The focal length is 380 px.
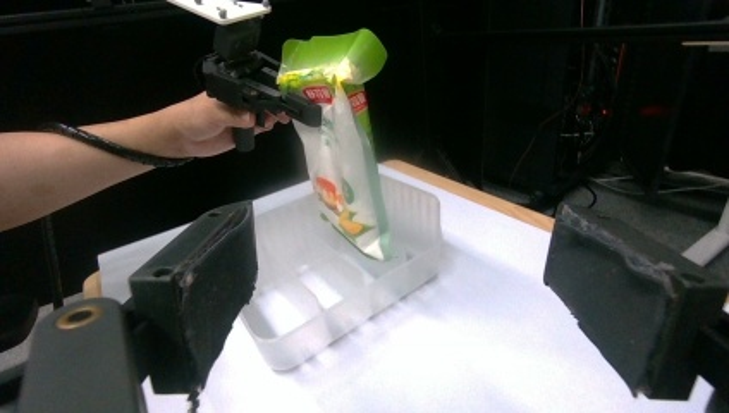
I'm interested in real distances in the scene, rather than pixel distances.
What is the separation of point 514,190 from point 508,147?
21.8 cm

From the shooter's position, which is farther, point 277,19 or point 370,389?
point 277,19

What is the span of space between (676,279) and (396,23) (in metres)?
1.591

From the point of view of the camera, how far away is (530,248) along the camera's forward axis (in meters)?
0.458

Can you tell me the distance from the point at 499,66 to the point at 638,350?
1631 millimetres

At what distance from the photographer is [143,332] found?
0.064 metres

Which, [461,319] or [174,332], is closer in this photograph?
[174,332]

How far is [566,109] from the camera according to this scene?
1.544 meters

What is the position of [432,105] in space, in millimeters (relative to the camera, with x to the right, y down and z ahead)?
(299, -437, 1631)

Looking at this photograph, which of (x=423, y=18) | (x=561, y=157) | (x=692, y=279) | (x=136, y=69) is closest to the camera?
(x=692, y=279)

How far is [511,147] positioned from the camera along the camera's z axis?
64.55 inches

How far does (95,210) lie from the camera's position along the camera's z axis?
118.5 cm

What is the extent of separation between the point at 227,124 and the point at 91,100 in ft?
3.036

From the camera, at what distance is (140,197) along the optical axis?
4.037 ft

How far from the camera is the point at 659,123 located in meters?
1.488

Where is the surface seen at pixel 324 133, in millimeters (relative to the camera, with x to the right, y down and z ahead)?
(-39, -71, 364)

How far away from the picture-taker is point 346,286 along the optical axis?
1.395 feet
